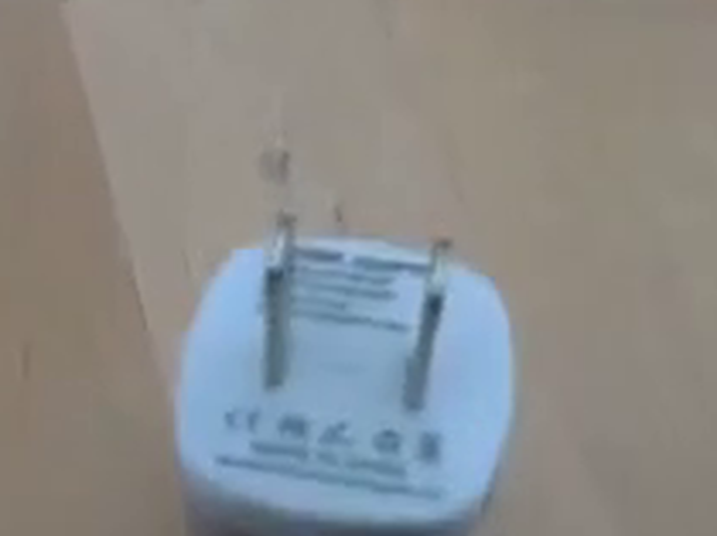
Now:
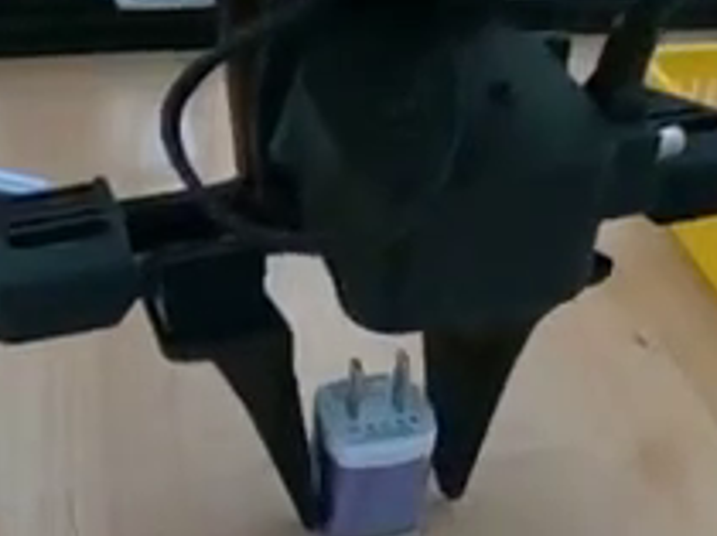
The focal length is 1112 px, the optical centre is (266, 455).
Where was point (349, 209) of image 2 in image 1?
moved
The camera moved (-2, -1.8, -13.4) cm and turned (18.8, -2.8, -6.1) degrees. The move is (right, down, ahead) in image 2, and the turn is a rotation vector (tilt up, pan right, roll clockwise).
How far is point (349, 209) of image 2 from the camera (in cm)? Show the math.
Same point in image 1: it moved, so can't triangulate
Depth ≈ 21.0 cm
